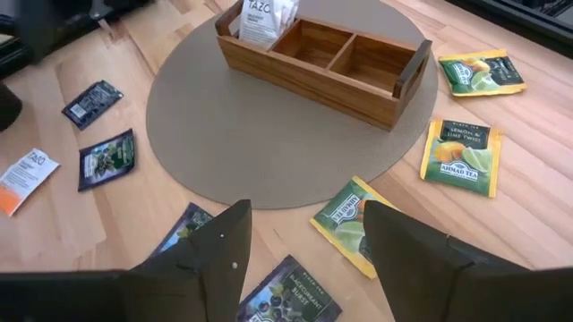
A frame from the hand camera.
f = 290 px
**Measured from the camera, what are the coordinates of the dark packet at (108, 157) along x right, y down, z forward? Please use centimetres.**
(-22.1, -0.7, 36.4)

